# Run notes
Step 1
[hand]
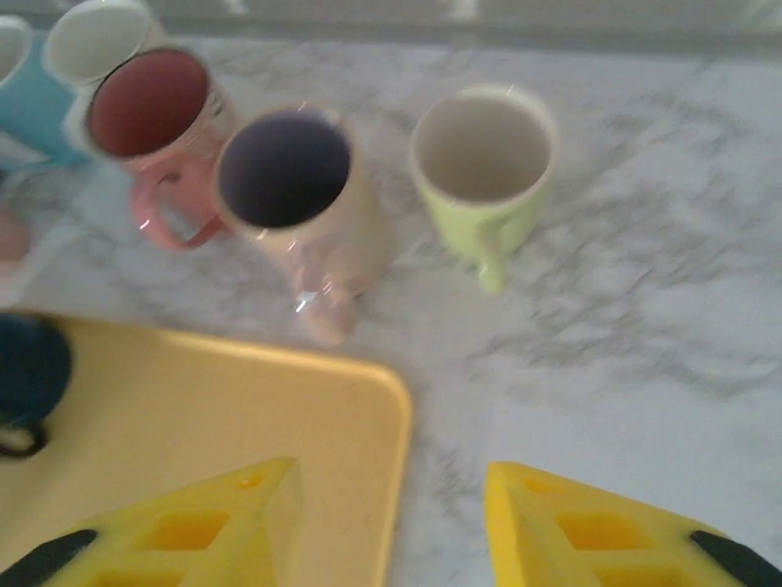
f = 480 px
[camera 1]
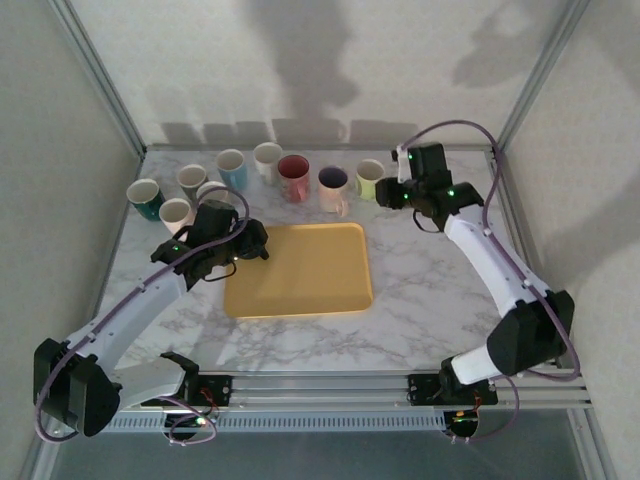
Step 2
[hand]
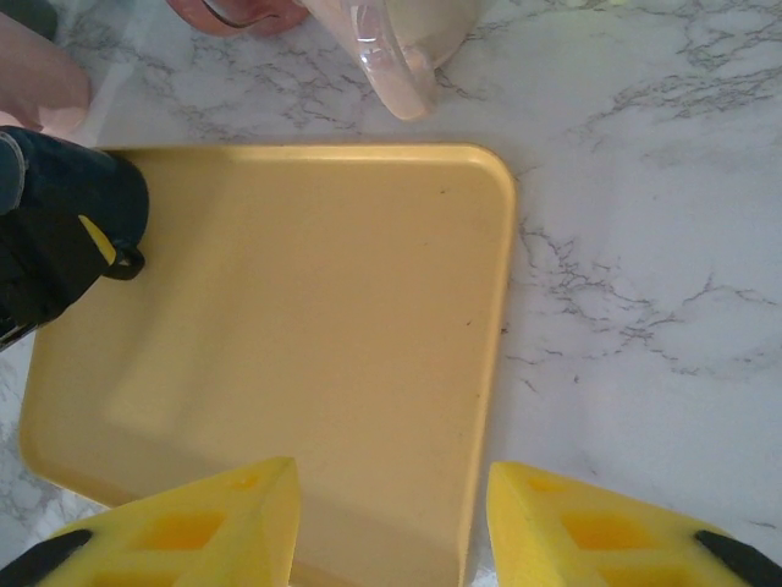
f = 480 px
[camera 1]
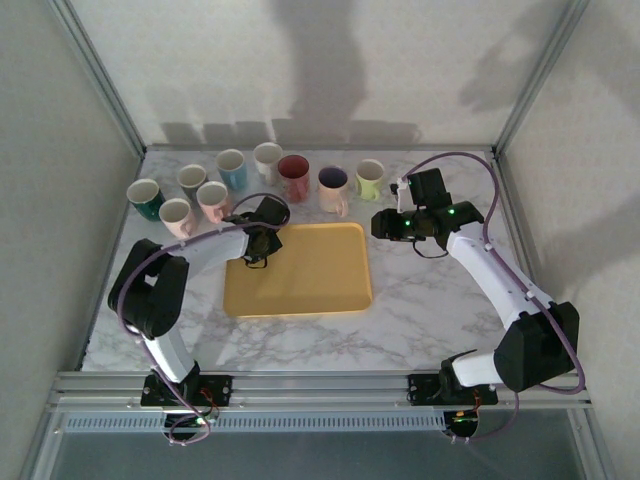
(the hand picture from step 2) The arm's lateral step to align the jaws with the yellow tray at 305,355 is 5.7 cm to the left.
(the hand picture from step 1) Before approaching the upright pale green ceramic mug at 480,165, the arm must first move 5.4 cm to the right and 2.0 cm up.
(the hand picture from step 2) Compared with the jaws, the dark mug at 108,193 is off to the left.
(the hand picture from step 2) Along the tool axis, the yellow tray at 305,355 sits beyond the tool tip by 19.3 cm.
